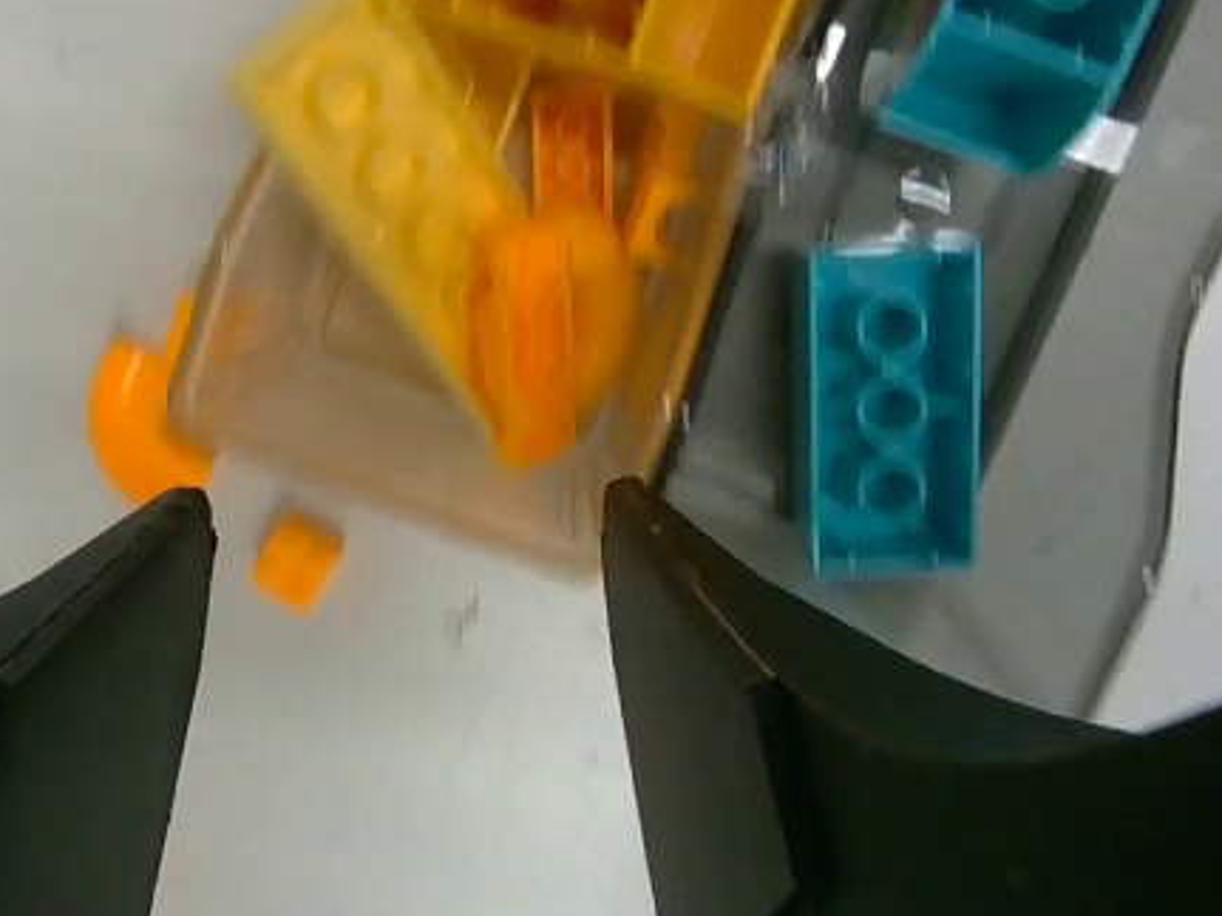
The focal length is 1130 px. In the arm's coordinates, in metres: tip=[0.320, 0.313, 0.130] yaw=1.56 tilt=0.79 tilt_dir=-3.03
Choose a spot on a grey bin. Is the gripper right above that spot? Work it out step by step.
Grey bin: pixel (1203, 239)
Where the gripper would land: (465, 426)
Error right in the picture ≈ 0.148 m
Error up in the picture ≈ 0.035 m
Picture right, in the arm's axes = (cos(yaw), sin(yaw)) = (cos(1.56), sin(1.56)) = (0.011, 1.000)
Picture up, in the arm's axes = (-sin(yaw), cos(yaw)) = (-1.000, 0.011)
Move = error right × picture right + error up × picture up = 0.148 × (0.011, 1.000) + 0.035 × (-1.000, 0.011) = (-0.033, 0.148) m
Target = tip + move = (0.320, 0.313) + (-0.033, 0.148) = (0.287, 0.461) m
Length of the move = √((-0.033)² + 0.148²) = 0.152 m
Lined up (within 0.02 m)? 0.152 ≥ 0.02, so no
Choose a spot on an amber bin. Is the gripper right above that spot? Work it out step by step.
Amber bin: pixel (384, 458)
Where the gripper would land: (465, 426)
Error right in the picture ≈ -0.022 m
Error up in the picture ≈ -0.012 m
Picture right, in the arm's axes = (cos(yaw), sin(yaw)) = (cos(1.56), sin(1.56)) = (0.011, 1.000)
Picture up, in the arm's axes = (-sin(yaw), cos(yaw)) = (-1.000, 0.011)
Move = error right × picture right + error up × picture up = -0.022 × (0.011, 1.000) + (-0.012) × (-1.000, 0.011) = (0.012, -0.022) m
Target = tip + move = (0.320, 0.313) + (0.012, -0.022) = (0.332, 0.291) m
Length of the move = √(0.012² + (-0.022)²) = 0.025 m
Lined up (within 0.02 m)? 0.025 ≥ 0.02, so no
